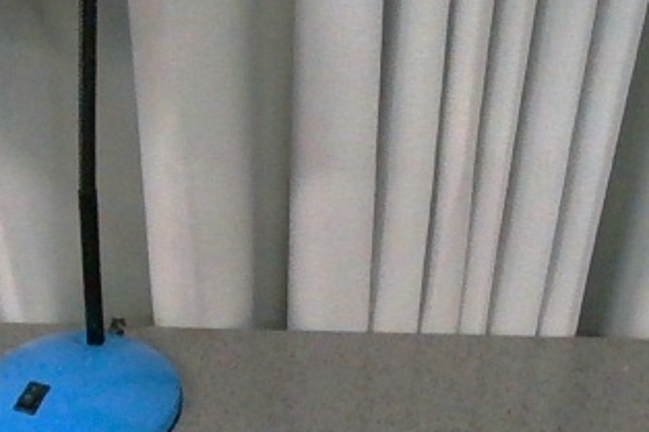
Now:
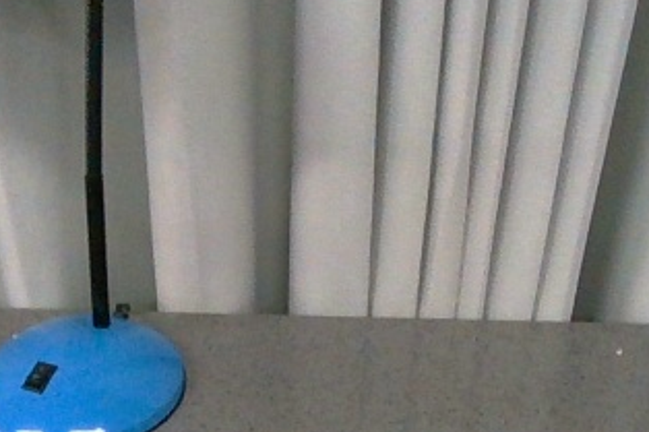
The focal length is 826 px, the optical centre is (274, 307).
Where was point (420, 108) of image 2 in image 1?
[422, 121]
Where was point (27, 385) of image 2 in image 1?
[20, 405]
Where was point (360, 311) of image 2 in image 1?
[361, 326]
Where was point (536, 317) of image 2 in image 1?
[540, 333]
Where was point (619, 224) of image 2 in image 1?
[624, 237]
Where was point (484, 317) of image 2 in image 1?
[487, 332]
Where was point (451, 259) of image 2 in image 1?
[454, 274]
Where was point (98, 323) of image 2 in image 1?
[92, 340]
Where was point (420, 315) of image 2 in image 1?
[422, 330]
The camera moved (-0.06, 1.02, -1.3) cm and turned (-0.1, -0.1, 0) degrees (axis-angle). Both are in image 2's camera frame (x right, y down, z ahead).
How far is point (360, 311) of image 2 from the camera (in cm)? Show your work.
Match in image 1: (361, 326)
Lens distortion: small
With the camera's turn undone = (361, 326) rotated by (0.1, 0.1, 0) degrees = (362, 325)
Parallax in y = 325 − 311 = 14 px
Pixels from centre = 325 − 307 = 18 px
Depth = (focal length × move down − pixels from centre × move ahead) / parallax = (826 × 1.02 − 18 × (-1.3)) / 14 = (842.52 − (-23.4)) / 14 = 865.92 / 14 = 61.9 cm
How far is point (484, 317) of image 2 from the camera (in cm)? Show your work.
Match in image 1: (487, 332)
Lens distortion: small
With the camera's turn undone = (487, 332) rotated by (0.1, 0.1, 0) degrees = (489, 331)
Parallax in y = 331 − 317 = 14 px
Pixels from centre = 331 − 307 = 24 px
Depth = (focal length × move down − pixels from centre × move ahead) / parallax = (826 × 1.02 − 24 × (-1.3)) / 14 = (842.52 − (-31.2)) / 14 = 873.72 / 14 = 62.4 cm
